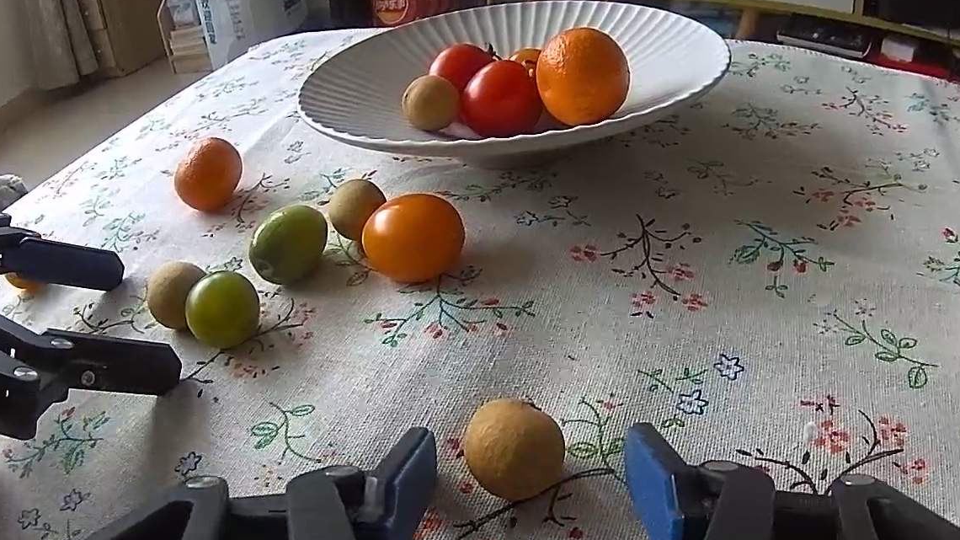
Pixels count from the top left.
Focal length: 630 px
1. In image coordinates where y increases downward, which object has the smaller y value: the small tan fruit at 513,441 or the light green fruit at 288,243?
the light green fruit
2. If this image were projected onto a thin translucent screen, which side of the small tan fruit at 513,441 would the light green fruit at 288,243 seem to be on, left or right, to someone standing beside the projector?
left
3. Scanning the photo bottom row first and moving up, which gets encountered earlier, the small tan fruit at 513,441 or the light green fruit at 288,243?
the small tan fruit
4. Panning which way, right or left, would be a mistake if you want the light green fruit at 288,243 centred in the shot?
right
